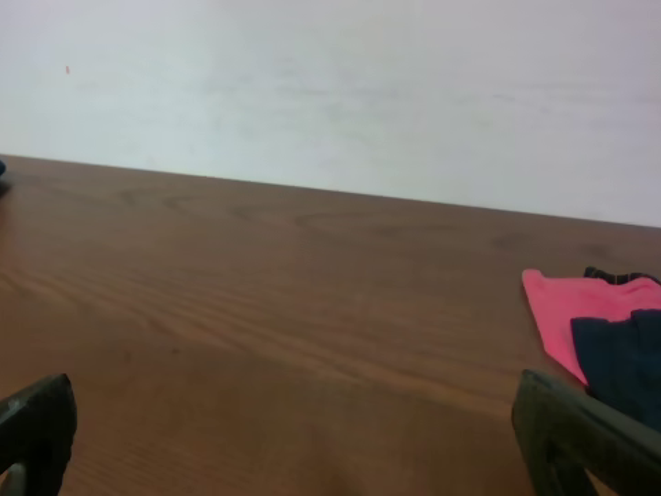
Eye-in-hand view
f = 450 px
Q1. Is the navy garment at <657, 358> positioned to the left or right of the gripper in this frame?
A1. Easy: right.

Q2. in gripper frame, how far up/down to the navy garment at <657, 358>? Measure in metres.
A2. It's 0.134 metres down.

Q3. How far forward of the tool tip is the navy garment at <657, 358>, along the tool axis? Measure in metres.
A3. Estimated 0.185 metres.

